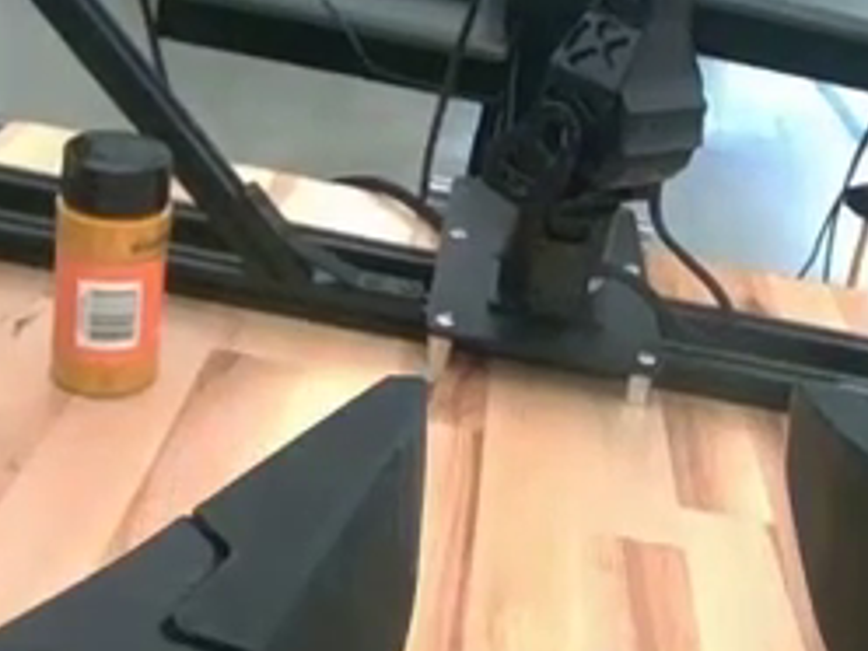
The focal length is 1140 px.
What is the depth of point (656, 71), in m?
0.549
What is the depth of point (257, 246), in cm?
58.7
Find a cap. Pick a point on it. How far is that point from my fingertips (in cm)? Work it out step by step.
Where the fingertips would meet: pixel (635, 421), depth ~ 10.9 cm
Cap: pixel (117, 183), depth ~ 47.1 cm
Ahead = object depth - fingertip depth = 47.1 - 10.9 = 36.2 cm
Right of the fingertips ~ -18.0 cm
Down from the fingertips ~ -3.7 cm
Distance = sqrt(ahead**2 + right**2 + down**2) = sqrt(36.2**2 + (-18.0)**2 + (-3.7)**2) = 40.6 cm
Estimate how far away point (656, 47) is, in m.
0.546
